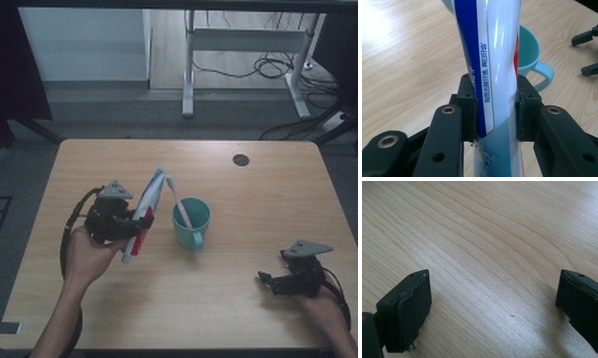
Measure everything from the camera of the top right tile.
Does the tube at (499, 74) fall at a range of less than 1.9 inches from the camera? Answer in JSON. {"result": false}
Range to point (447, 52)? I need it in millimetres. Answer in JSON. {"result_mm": 307}
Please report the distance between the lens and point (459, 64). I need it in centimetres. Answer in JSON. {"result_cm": 29.6}
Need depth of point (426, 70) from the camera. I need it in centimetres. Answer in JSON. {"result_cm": 28.1}
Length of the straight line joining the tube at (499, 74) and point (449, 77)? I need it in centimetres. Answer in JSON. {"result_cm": 21.1}
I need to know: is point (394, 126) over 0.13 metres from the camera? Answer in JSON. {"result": true}
